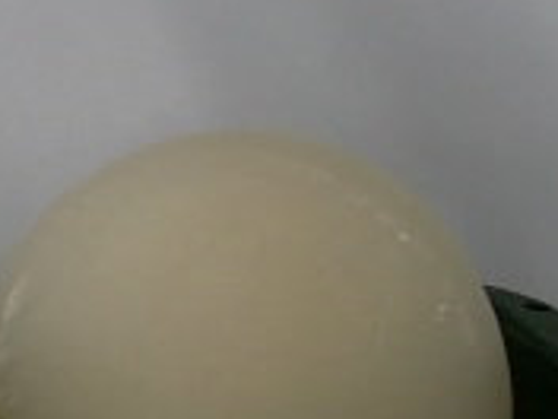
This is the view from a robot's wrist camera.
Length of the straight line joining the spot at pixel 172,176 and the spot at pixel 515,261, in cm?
around 6.6 centimeters
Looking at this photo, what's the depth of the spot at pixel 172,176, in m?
around 0.078 meters
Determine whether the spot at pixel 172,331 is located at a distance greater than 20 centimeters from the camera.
no
